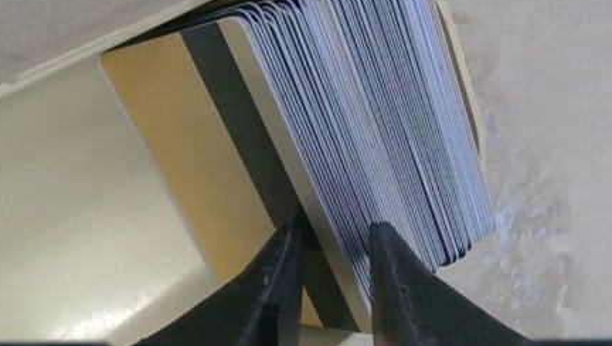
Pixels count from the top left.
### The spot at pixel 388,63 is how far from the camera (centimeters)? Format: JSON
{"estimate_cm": 14}

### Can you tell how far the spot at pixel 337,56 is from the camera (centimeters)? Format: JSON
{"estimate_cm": 13}

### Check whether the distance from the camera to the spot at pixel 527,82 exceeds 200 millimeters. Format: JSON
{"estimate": true}

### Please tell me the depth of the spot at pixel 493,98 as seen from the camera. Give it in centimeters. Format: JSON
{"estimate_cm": 24}

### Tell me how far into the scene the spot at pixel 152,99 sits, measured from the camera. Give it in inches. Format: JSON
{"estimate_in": 6}

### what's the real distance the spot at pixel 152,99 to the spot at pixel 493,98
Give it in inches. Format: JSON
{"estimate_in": 6}

